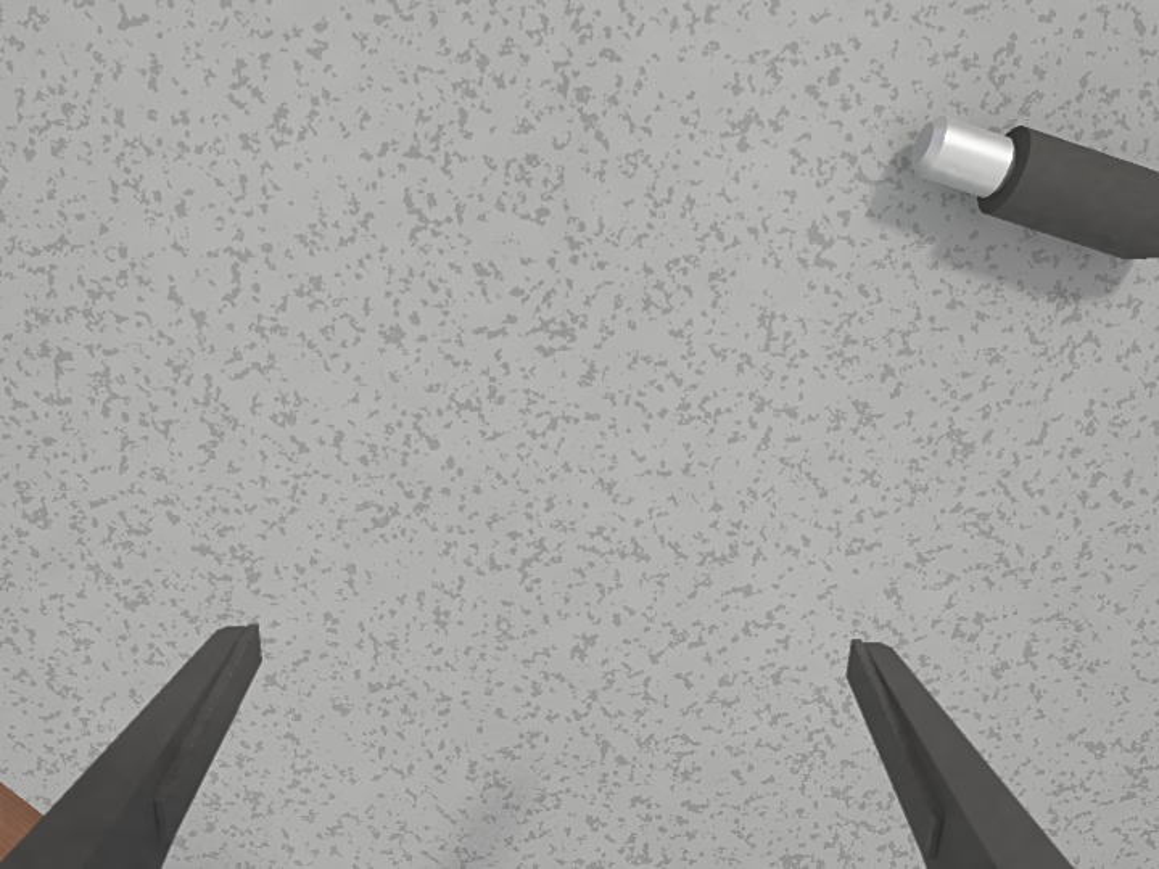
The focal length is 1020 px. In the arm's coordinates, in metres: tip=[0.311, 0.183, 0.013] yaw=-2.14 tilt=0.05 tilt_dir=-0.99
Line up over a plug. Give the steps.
Plug: pixel (1047, 185)
Spot straight below the gripper: (553, 427)
Gap right in the picture ≈ 0.073 m
Gap up in the picture ≈ 0.046 m
Picture right, in the arm's axes = (cos(yaw), sin(yaw)) = (cos(-2.14), sin(-2.14)) = (-0.539, -0.842)
Picture up, in the arm's axes = (-sin(yaw), cos(yaw)) = (0.842, -0.539)
Move = gap right × picture right + gap up × picture up = 0.073 × (-0.539, -0.842) + 0.046 × (0.842, -0.539) = (-0.001, -0.086) m
New position = tip + move = (0.311, 0.183) + (-0.001, -0.086) = (0.310, 0.097) m
Distance to move = √((-0.001)² + (-0.086)²) = 0.086 m
Lined up already (within 0.02 m)? 0.086 ≥ 0.02, so no
